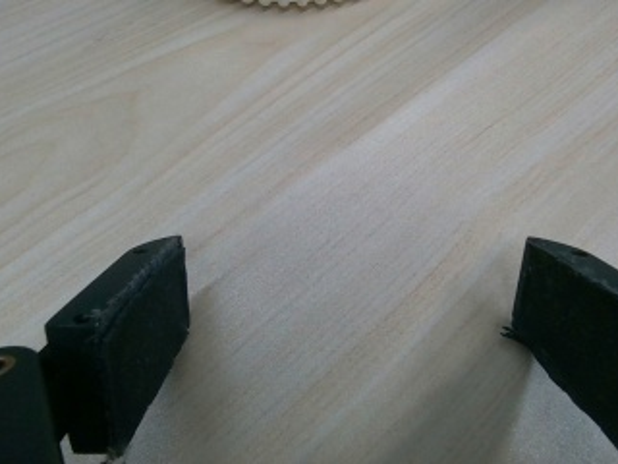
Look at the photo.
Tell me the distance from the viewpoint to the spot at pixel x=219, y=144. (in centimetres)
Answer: 13.2 cm
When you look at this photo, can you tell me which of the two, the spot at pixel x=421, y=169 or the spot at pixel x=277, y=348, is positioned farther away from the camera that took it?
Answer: The spot at pixel x=421, y=169
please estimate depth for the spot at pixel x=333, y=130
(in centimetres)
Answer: 13.4 cm
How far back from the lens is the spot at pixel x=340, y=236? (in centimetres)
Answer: 11.6 cm
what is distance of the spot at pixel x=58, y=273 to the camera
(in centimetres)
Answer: 11.2 cm
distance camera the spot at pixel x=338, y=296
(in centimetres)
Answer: 10.8 cm
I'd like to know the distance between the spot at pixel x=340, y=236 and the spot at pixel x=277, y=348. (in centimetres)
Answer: 3.5 cm
